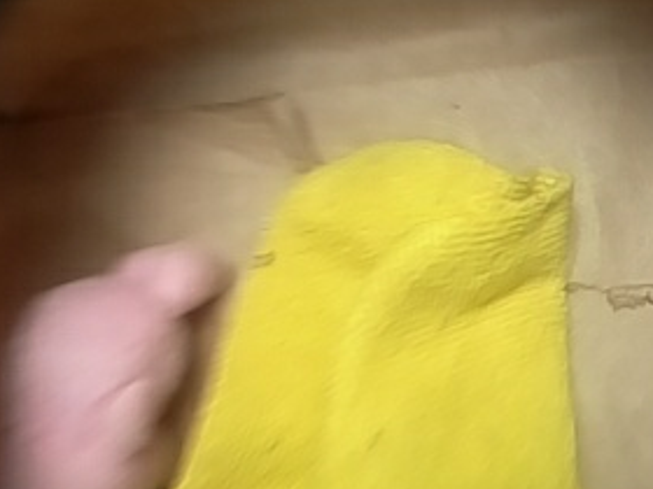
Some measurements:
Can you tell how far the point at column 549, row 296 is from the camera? 18.9 centimetres
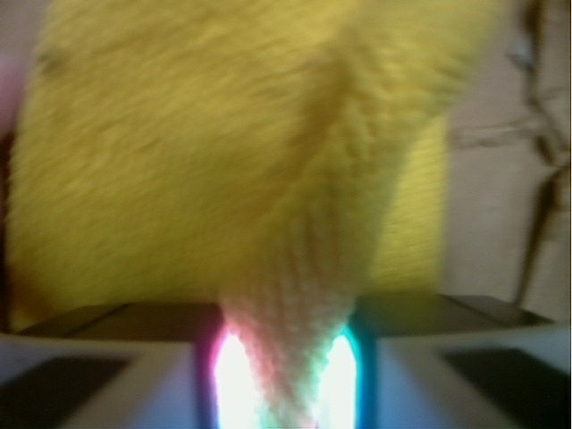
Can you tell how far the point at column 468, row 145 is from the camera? 8.4 centimetres
